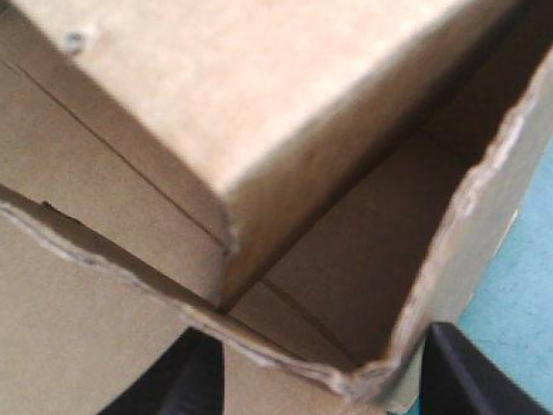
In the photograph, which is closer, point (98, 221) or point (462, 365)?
point (462, 365)

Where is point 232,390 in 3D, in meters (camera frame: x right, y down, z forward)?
(-0.019, 0.078, 0.268)

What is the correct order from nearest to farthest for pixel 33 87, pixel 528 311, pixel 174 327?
pixel 528 311 → pixel 174 327 → pixel 33 87

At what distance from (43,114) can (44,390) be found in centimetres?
13.6

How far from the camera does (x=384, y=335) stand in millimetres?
257

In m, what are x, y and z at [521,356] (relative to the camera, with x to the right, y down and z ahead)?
(0.097, 0.059, 0.243)

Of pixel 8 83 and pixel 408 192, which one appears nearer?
pixel 408 192

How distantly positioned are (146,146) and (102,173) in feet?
0.082

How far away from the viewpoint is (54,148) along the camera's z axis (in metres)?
0.319

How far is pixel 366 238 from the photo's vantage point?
269 mm

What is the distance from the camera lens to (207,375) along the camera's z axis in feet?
0.345

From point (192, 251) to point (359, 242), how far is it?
0.077m

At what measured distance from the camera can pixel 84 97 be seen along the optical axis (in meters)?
0.324

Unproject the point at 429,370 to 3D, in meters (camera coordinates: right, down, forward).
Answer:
(0.027, 0.029, 0.109)

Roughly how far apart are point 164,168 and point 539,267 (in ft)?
0.577

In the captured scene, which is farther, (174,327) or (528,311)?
(174,327)

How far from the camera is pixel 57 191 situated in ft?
1.025

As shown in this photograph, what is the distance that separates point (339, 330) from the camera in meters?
0.262

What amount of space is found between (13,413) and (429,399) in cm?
23.7

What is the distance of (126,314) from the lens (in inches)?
11.32

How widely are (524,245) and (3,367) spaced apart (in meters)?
0.239

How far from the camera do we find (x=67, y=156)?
31.6 centimetres

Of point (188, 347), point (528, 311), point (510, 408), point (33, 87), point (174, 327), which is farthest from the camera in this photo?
point (33, 87)
